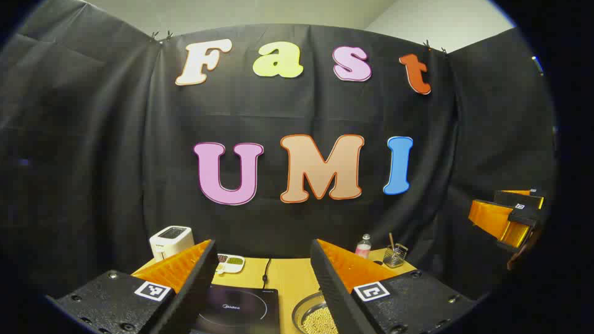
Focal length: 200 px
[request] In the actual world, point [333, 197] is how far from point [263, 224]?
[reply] 31.7 cm
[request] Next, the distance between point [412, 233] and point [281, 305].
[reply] 69.9 cm
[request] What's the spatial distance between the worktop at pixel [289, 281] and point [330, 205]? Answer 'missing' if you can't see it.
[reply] 38.9 cm
